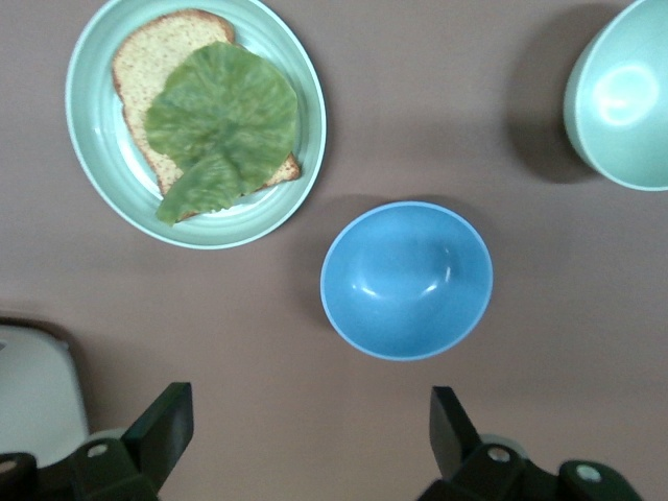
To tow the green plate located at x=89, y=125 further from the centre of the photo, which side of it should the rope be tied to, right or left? left
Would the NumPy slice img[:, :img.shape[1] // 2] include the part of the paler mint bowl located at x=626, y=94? no
